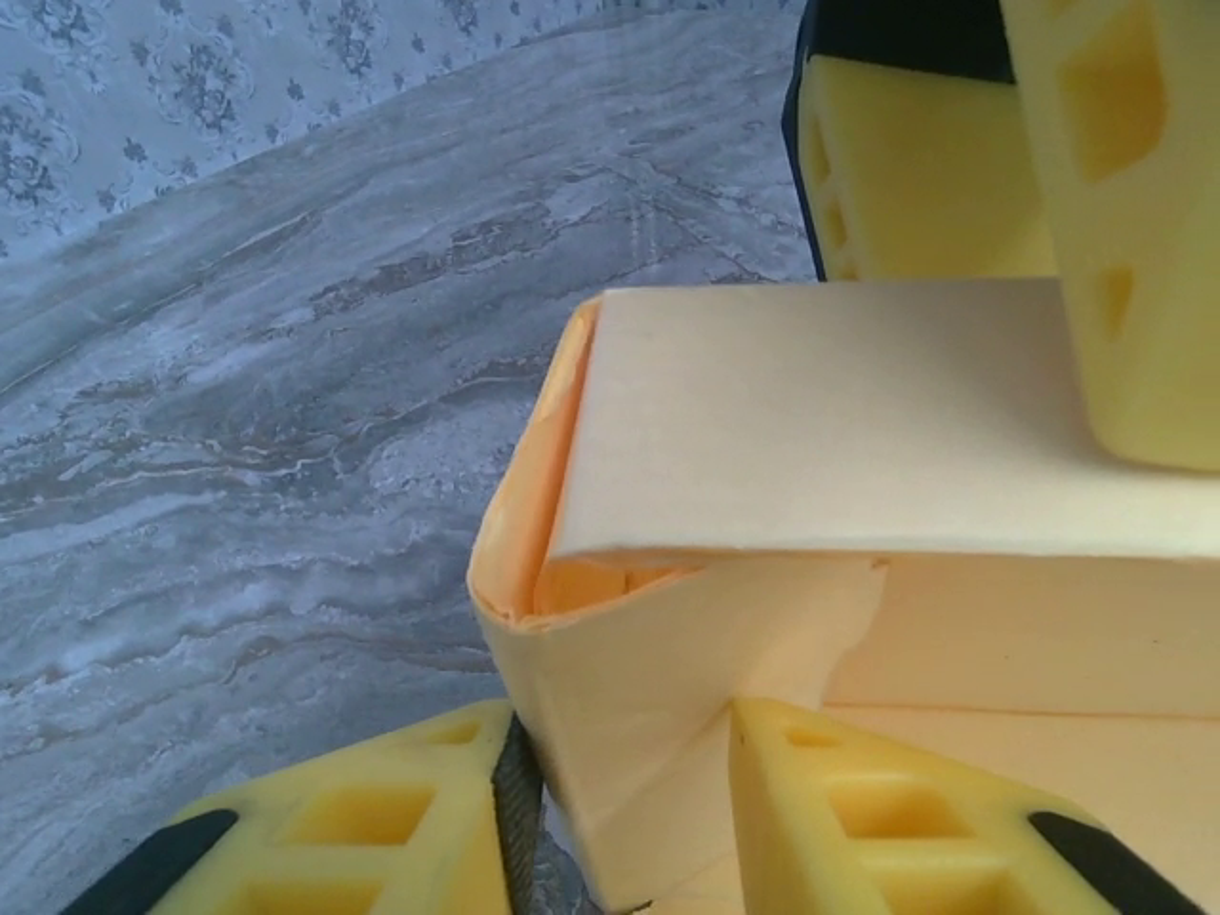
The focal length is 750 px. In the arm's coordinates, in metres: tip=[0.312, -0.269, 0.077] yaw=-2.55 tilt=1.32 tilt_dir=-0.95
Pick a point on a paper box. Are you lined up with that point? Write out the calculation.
Paper box: pixel (668, 725)
Spot straight below the gripper: (629, 740)
Offset right in the picture ≈ 0.006 m
Offset up in the picture ≈ -0.006 m
Picture right, in the arm's axes = (cos(yaw), sin(yaw)) = (cos(-2.55), sin(-2.55)) = (-0.830, -0.558)
Picture up, in the arm's axes = (-sin(yaw), cos(yaw)) = (0.558, -0.830)
Move = offset right · picture right + offset up · picture up = 0.006 · (-0.830, -0.558) + (-0.006) · (0.558, -0.830) = (-0.008, 0.002) m
Goal = tip + move = (0.312, -0.269) + (-0.008, 0.002) = (0.304, -0.267) m
Length of the move = √((-0.008)² + 0.002²) = 0.008 m
Lined up (within 0.02 m)? 0.008 < 0.02, so yes
